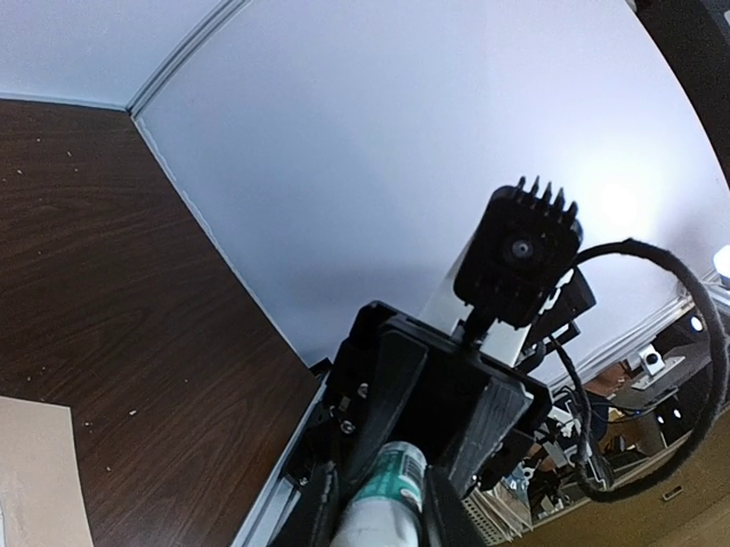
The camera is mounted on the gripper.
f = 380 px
[request] For this image, is the camera closer to point (218, 321) or not, when compared with point (207, 447)? Write 1 for yes and 0 for no.
[reply] 0
[request] Depth to point (330, 144), please. Give it in millimetres. A rough figure will do. Say it as you would aloud.
[reply] Six hundred sixty-seven millimetres.
[request] Is the distance from the camera to point (244, 237) greater than the distance to point (224, 492)? Write 1 for yes and 0 for no.
[reply] 1
[request] I'd like the distance from the camera to point (395, 488). Give it in millimetres. A rough figure will do. Say it as you would aloud.
[reply] Ninety-four millimetres.
